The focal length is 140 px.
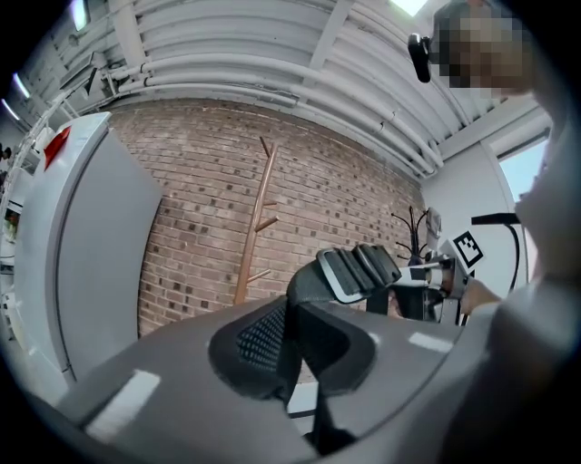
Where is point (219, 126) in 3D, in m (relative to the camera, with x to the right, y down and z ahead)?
(-0.543, -0.825, 0.850)

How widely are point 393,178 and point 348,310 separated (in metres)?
1.768

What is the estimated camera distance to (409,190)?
1.330 meters

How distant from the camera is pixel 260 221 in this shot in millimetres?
801

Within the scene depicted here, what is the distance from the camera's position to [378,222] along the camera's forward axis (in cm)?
104.9

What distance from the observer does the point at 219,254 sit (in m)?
0.707

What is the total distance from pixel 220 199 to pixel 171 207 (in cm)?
31.5

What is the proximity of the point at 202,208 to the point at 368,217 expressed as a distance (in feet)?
3.925

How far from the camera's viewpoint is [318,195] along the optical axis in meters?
0.937

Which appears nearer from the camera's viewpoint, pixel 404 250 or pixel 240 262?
pixel 240 262

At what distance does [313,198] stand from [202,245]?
0.759 m

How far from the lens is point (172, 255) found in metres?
0.633

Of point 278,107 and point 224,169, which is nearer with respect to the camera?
point 224,169

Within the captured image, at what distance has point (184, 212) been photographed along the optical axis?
692 millimetres

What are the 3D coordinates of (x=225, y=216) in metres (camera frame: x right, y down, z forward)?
(-0.366, -0.087, 0.753)

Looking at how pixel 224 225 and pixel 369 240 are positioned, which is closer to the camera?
pixel 224 225

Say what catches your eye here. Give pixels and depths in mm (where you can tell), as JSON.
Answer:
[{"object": "coat rack", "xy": [254, 227], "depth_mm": 450}, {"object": "padded strap", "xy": [353, 271]}]

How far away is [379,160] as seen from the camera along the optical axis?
1.261m
